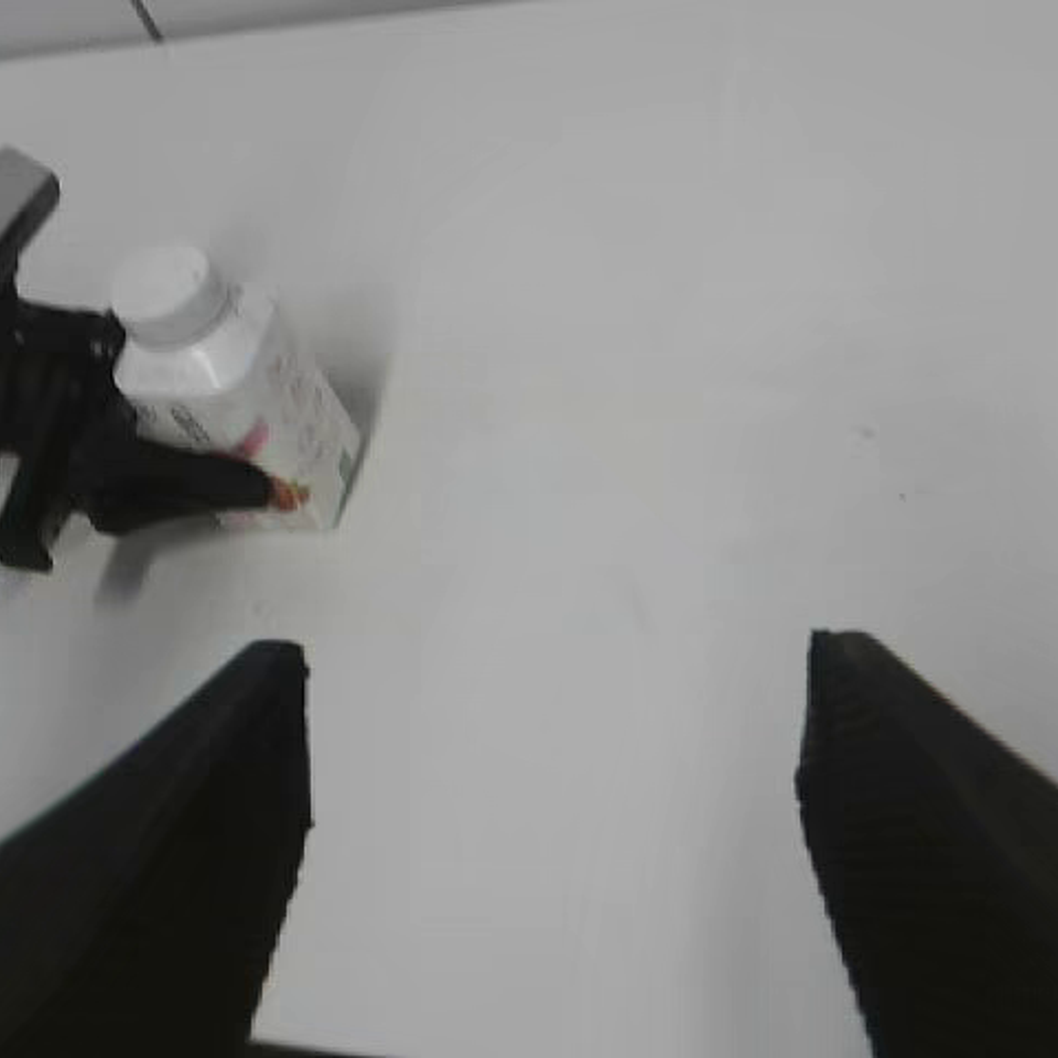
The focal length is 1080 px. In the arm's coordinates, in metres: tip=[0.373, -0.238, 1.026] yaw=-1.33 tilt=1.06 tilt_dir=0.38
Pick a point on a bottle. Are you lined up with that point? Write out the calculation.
Bottle: at (247, 395)
Where the gripper would land, going straight down: (743, 1049)
Gap right in the image ≈ -0.155 m
Gap up in the image ≈ 0.216 m
Image right, in the arm's axes = (cos(yaw), sin(yaw)) = (cos(-1.33), sin(-1.33)) = (0.238, -0.971)
Image up, in the arm's axes = (-sin(yaw), cos(yaw)) = (0.971, 0.238)
Move = gap right × image right + gap up × image up = -0.155 × (0.238, -0.971) + 0.216 × (0.971, 0.238) = (0.173, 0.202) m
Goal = tip + move = (0.373, -0.238) + (0.173, 0.202) = (0.546, -0.036) m
Distance to move = √(0.173² + 0.202²) = 0.266 m
Lined up (within 0.02 m)? 0.266 ≥ 0.02, so no
